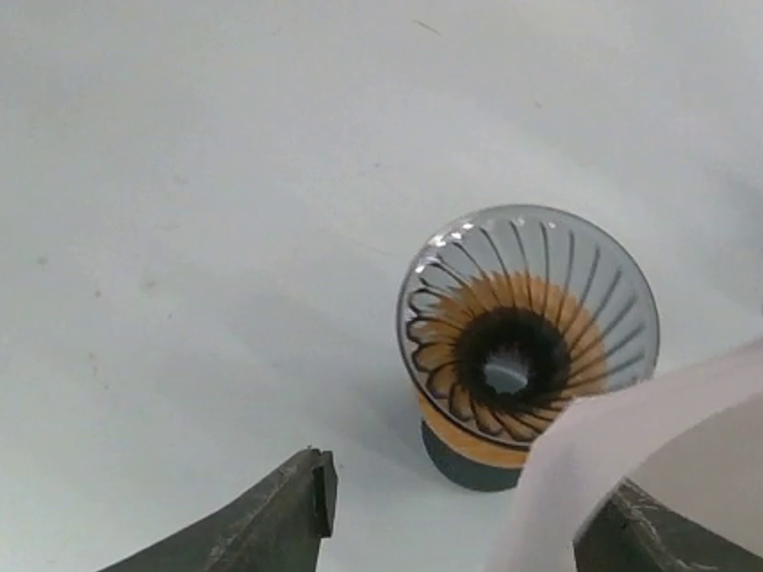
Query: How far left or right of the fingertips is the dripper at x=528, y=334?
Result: Something like 4.0 cm to the right.
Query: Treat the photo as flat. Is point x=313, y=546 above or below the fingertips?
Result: In the photo, point x=313, y=546 is below the fingertips.
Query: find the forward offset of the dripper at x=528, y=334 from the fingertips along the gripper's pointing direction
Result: The dripper at x=528, y=334: 16.2 cm.
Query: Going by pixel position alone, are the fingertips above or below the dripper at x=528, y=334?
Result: The fingertips appear below the dripper at x=528, y=334 in the frame.
